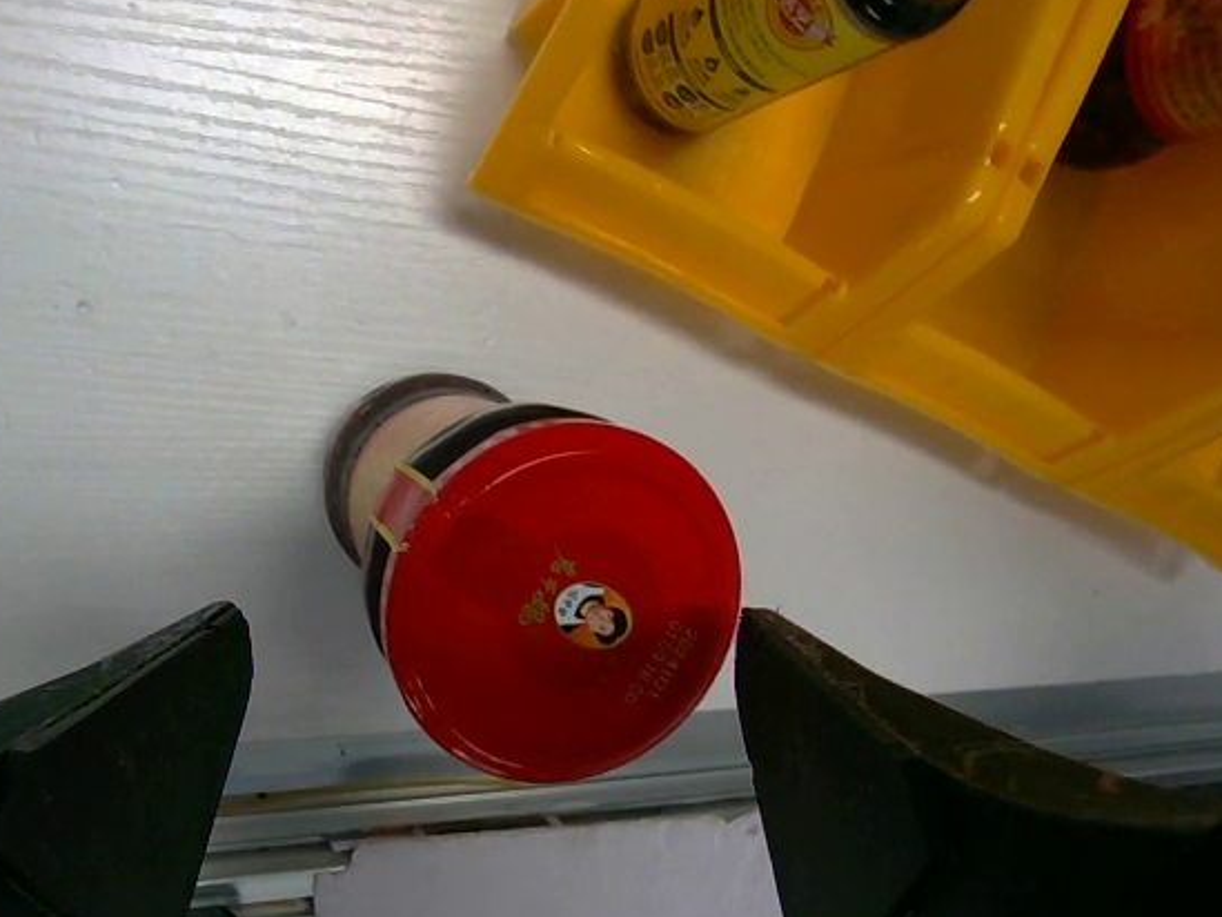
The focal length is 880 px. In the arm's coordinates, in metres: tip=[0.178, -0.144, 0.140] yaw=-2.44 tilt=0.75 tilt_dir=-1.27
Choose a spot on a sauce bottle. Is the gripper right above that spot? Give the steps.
Sauce bottle: at (706, 52)
Spot straight below the gripper: (488, 625)
Offset right in the picture ≈ 0.080 m
Offset up in the picture ≈ 0.118 m
Picture right, in the arm's axes = (cos(yaw), sin(yaw)) = (cos(-2.44), sin(-2.44)) = (-0.764, -0.645)
Picture up, in the arm's axes = (-sin(yaw), cos(yaw)) = (0.645, -0.764)
Move = offset right × picture right + offset up × picture up = 0.080 × (-0.764, -0.645) + 0.118 × (0.645, -0.764) = (0.015, -0.142) m
New position = tip + move = (0.178, -0.144) + (0.015, -0.142) = (0.193, -0.286) m
Length of the move = √(0.015² + (-0.142)²) = 0.143 m
Lined up (within 0.02 m)? 0.143 ≥ 0.02, so no
